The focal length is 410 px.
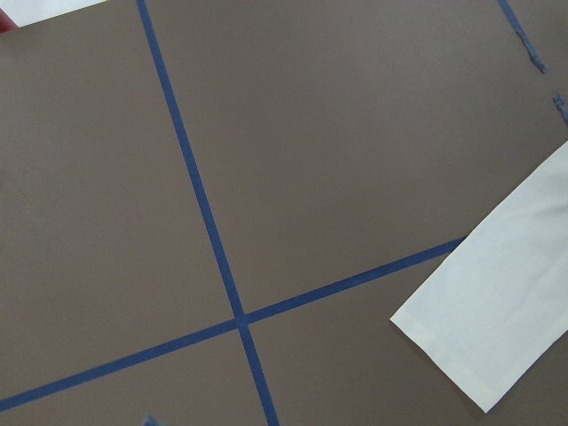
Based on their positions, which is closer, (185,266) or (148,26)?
(185,266)

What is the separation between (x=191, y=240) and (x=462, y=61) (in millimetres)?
358

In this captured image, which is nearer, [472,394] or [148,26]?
[472,394]

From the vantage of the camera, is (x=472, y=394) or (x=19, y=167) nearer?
(x=472, y=394)

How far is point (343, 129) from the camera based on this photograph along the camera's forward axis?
1.462ft

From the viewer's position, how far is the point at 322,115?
44.9 cm

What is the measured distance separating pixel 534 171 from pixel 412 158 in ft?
0.421

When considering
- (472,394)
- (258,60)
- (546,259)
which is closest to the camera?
(472,394)

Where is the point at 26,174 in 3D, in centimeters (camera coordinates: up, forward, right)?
(4.4, 43.6, -27.3)

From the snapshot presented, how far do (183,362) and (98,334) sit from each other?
0.286 ft

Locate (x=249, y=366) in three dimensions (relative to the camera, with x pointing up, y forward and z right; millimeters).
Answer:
(-143, 393, -33)

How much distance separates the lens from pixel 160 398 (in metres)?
0.387

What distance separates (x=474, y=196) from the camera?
42.8 cm

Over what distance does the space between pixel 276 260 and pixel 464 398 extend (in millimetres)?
219

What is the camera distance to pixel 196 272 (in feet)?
1.354

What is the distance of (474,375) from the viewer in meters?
0.389

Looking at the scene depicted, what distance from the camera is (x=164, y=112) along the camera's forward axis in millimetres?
451

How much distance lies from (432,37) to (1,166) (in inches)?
19.50

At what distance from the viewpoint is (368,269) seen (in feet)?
1.353

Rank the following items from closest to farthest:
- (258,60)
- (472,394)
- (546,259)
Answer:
(472,394) → (546,259) → (258,60)

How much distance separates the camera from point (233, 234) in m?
0.421

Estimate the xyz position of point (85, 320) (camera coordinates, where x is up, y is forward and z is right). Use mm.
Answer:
(-103, 403, -194)

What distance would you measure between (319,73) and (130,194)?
24.4cm
